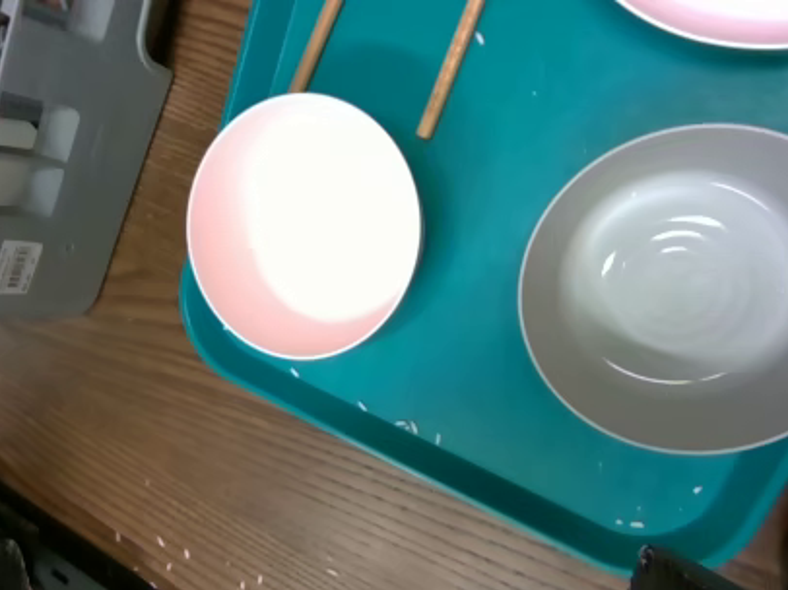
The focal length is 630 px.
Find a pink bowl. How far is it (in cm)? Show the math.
Location: (301, 204)
Endpoints: (303, 94), (303, 358)
Apparent size = 358 - 94 = 264 px
Real size ≈ 11.9 cm
Distance from the camera = focal length × real size / apparent size = 630 × 11.9 / 264 = 28.4 cm
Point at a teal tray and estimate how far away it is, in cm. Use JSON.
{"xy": [577, 78], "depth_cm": 27.2}
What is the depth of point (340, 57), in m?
0.32
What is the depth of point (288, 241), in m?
0.32
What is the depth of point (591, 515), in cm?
29.8
